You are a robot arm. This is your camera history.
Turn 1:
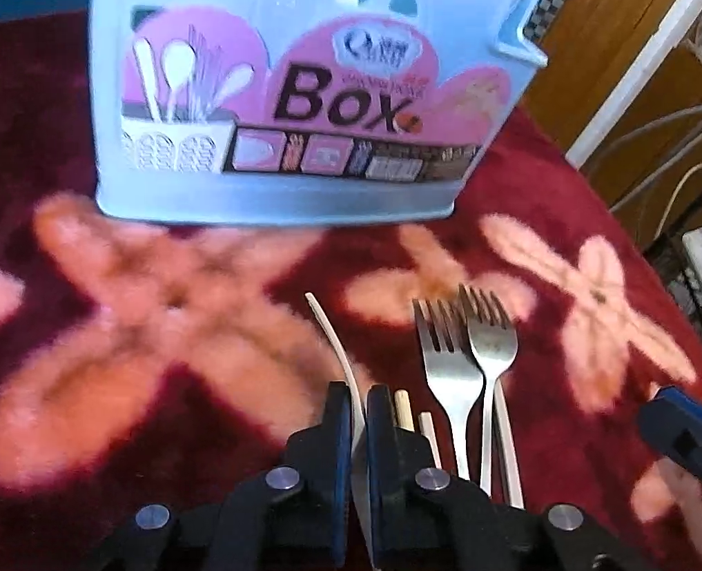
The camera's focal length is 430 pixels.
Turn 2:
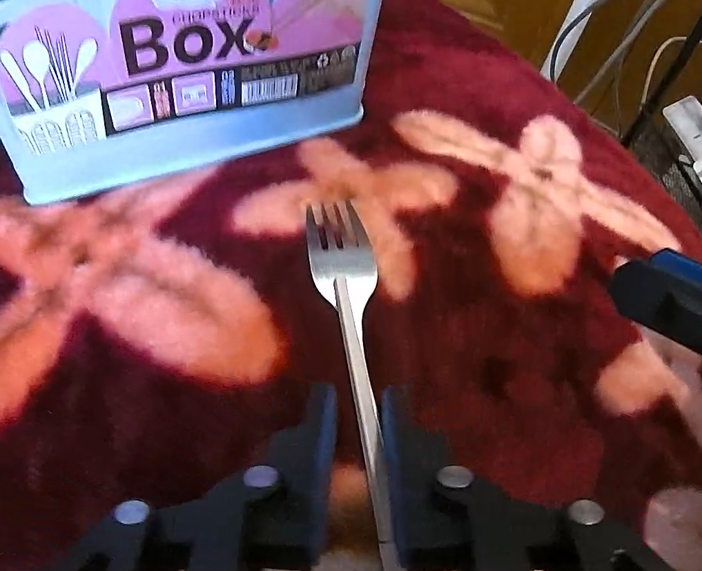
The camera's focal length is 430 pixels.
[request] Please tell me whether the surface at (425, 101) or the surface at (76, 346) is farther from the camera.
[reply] the surface at (425, 101)
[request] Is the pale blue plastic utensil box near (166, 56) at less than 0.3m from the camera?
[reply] yes
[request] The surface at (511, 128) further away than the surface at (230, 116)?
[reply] yes
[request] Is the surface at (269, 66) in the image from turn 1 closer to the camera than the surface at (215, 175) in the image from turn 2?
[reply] yes
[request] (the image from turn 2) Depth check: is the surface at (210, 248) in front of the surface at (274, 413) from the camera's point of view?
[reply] no
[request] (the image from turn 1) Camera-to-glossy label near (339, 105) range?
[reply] 0.150m
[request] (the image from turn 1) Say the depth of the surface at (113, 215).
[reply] 0.164m
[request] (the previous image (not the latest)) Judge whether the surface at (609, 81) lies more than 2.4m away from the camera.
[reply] no
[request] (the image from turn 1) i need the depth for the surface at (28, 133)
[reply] 0.173m
